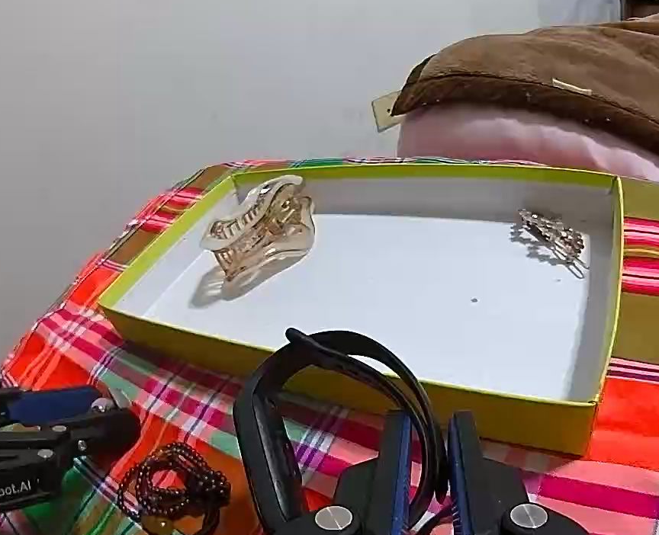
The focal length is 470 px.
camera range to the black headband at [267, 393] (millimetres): 134
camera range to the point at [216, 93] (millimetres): 959
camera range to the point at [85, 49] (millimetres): 764
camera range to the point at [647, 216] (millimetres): 225
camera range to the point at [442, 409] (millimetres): 154
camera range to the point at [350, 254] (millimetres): 279
